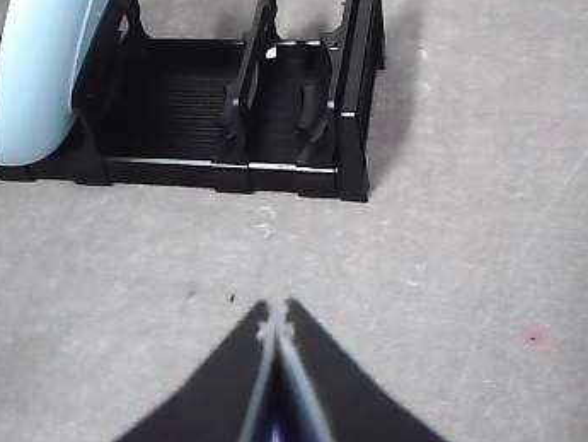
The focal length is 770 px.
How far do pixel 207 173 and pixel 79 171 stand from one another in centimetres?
8.5

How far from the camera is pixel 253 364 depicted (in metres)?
0.10

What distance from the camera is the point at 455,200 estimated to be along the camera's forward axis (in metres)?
0.45

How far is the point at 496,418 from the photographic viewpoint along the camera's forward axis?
14.91 inches

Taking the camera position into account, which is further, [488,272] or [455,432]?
[488,272]

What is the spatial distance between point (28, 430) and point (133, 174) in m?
0.16

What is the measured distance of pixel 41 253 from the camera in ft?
1.53

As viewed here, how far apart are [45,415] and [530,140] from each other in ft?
1.03

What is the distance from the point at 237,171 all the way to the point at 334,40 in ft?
0.36

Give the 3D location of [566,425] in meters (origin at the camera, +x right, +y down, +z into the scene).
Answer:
(0.128, 0.096, 0.373)

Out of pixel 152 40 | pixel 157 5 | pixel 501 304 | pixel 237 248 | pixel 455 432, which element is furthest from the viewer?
pixel 157 5

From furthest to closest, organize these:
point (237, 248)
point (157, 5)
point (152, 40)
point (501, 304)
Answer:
1. point (157, 5)
2. point (152, 40)
3. point (237, 248)
4. point (501, 304)

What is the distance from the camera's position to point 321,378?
101 mm

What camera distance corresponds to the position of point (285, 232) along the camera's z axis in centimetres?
45.2

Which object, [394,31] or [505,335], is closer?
[505,335]

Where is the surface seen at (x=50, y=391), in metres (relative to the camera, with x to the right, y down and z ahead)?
(-0.131, 0.091, 0.418)

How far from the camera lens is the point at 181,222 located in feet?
1.53

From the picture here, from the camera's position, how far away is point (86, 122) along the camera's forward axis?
0.45 meters

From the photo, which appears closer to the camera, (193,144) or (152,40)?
(193,144)

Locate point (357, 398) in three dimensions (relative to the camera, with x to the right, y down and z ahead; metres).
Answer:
(0.008, 0.022, 0.096)

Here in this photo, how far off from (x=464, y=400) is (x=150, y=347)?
167 millimetres

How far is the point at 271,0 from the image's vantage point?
473 millimetres

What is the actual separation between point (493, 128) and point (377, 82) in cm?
8.2
